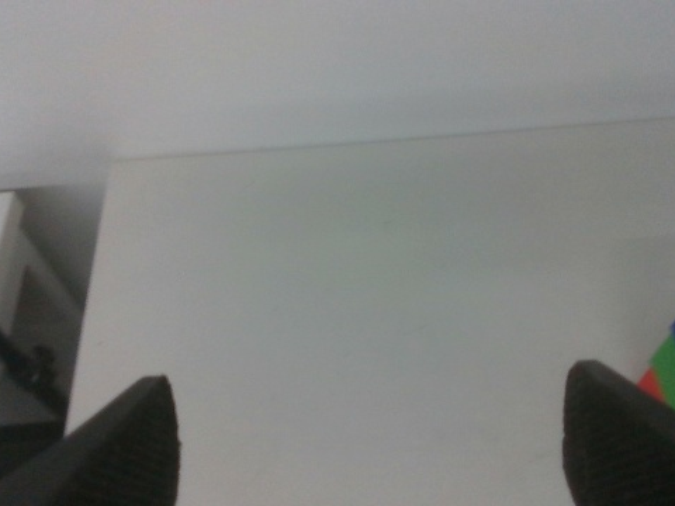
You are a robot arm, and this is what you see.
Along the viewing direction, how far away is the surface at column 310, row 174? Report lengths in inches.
~27.7 in.
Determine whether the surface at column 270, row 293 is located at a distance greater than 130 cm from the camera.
Nope.
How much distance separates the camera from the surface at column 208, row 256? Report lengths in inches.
~25.4 in.
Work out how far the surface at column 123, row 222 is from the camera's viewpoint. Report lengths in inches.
~26.9 in.
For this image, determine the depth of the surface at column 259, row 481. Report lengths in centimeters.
~50.6 cm.
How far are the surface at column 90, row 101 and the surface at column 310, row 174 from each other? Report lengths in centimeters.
~23.2 cm.
